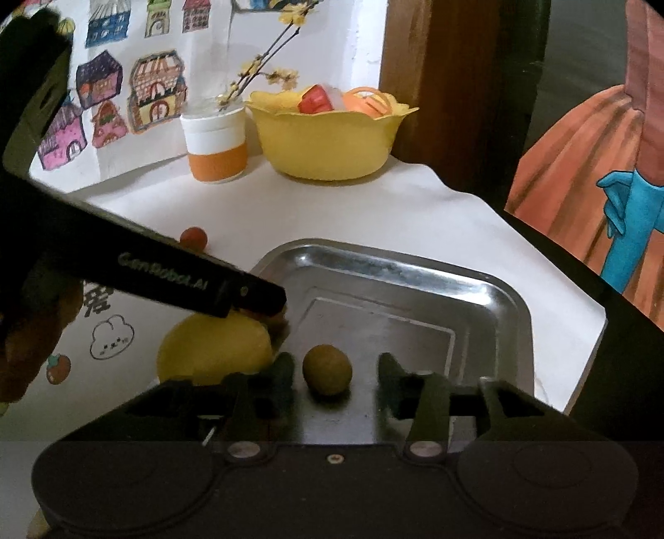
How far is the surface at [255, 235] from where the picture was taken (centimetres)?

about 27.8 centimetres

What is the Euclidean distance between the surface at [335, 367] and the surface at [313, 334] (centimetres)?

about 4.9 centimetres

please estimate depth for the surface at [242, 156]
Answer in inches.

about 13.9 inches

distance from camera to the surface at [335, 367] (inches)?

about 5.9 inches

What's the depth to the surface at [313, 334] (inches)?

about 7.7 inches

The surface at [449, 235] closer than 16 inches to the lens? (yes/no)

yes

